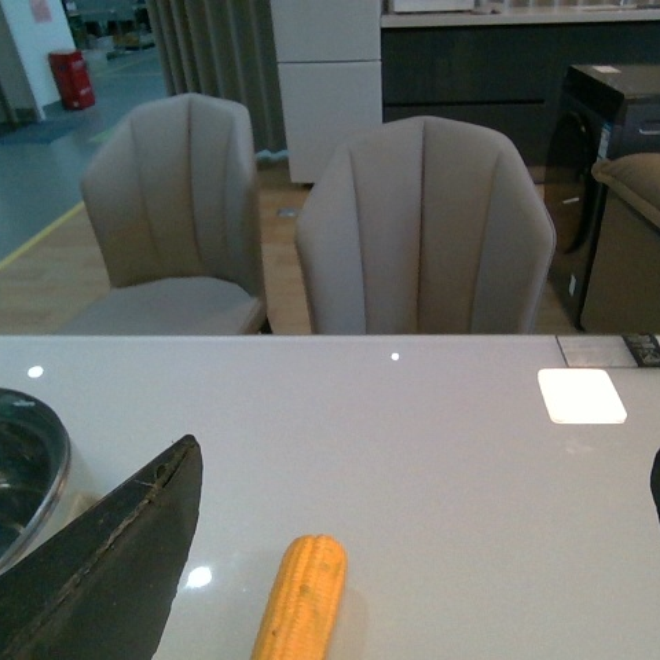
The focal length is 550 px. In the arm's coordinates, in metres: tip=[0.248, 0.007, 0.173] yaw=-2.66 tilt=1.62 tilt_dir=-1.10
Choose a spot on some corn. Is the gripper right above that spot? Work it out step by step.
Corn: at (301, 596)
Spot straight below the gripper: below the picture
Error right in the picture ≈ -0.071 m
Error up in the picture ≈ 0.177 m
Picture right, in the arm's axes = (cos(yaw), sin(yaw)) = (cos(-2.66), sin(-2.66)) = (-0.886, -0.463)
Picture up, in the arm's axes = (-sin(yaw), cos(yaw)) = (0.463, -0.886)
Move = error right × picture right + error up × picture up = -0.071 × (-0.886, -0.463) + 0.177 × (0.463, -0.886) = (0.145, -0.124) m
Goal = tip + move = (0.248, 0.007) + (0.145, -0.124) = (0.393, -0.117) m
Distance to move = √(0.145² + (-0.124)²) = 0.191 m
Lined up (within 0.02 m)? 0.191 ≥ 0.02, so no
